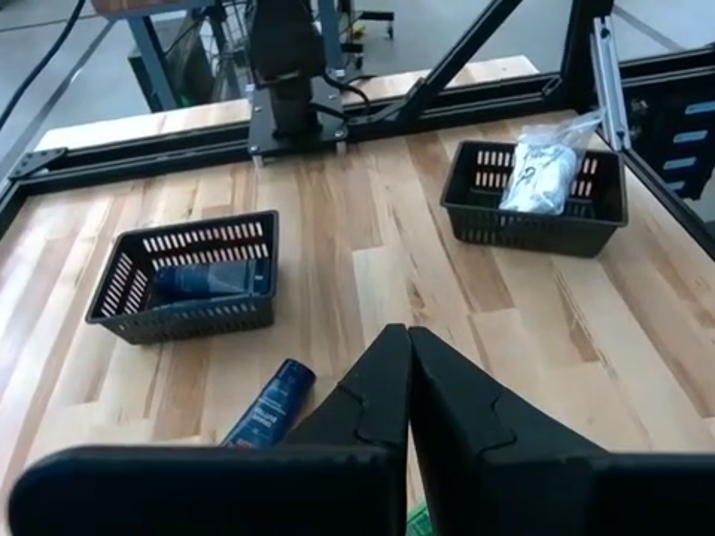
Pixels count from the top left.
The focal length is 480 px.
Pixel <73, 180> has a depth from the camera of six hundred twenty-eight millimetres.
The depth at pixel <9, 48> is three thousand nine hundred thirty-one millimetres.
The distance from the camera to pixel <347, 32> comes out to three thousand ninety-five millimetres.
In this image, the depth of pixel <46, 288> is roughly four hundred ninety-nine millimetres.
The distance from the camera to pixel <544, 431> is sixty-one millimetres.
The distance from the camera to pixel <328, 121> is six hundred twenty-seven millimetres.
